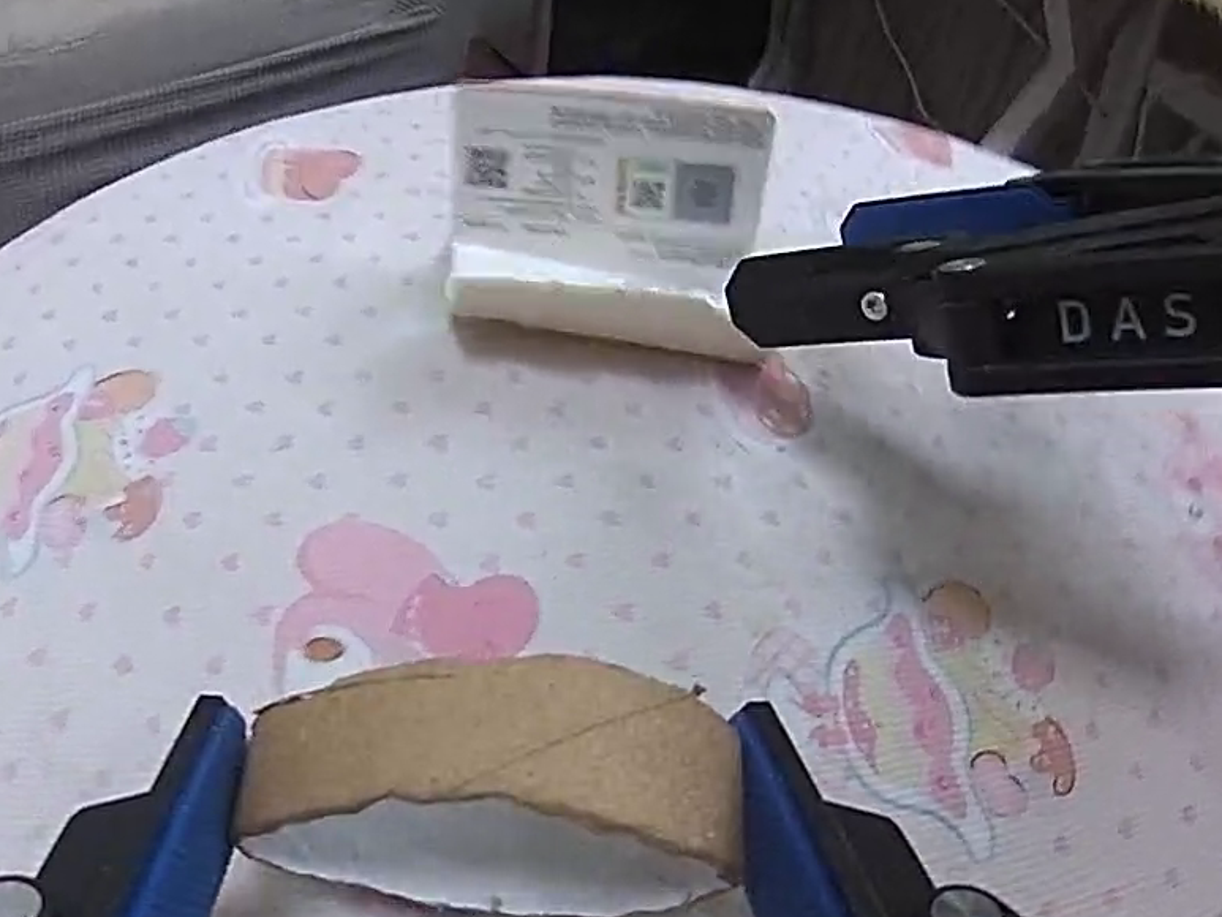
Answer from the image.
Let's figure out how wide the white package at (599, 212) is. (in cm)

7.4

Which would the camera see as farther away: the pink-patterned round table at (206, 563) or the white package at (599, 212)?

white package

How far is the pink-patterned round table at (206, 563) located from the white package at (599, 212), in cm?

12.3

